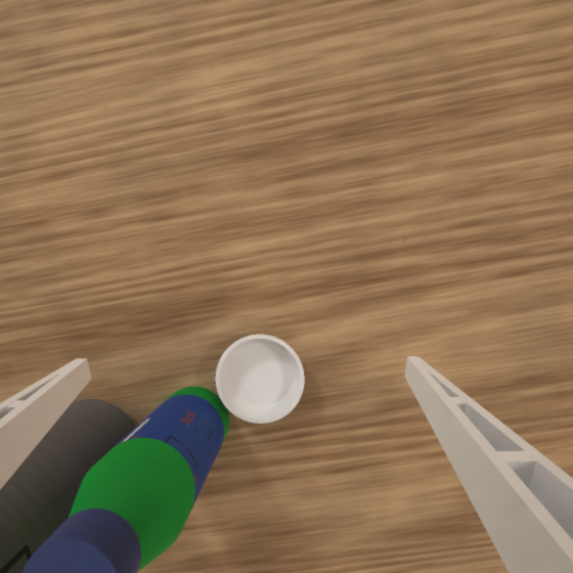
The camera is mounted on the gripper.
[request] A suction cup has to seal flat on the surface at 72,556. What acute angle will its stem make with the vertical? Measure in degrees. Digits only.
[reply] 0
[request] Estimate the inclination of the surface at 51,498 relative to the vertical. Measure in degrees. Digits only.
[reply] 0
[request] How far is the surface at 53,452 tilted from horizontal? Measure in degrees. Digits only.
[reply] 90
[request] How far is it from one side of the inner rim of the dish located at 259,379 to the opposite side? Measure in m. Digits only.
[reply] 0.05
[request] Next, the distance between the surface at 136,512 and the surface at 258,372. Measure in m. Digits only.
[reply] 0.10
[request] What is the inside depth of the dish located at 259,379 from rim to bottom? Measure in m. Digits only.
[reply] 0.01
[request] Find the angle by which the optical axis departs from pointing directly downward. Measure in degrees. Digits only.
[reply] 3
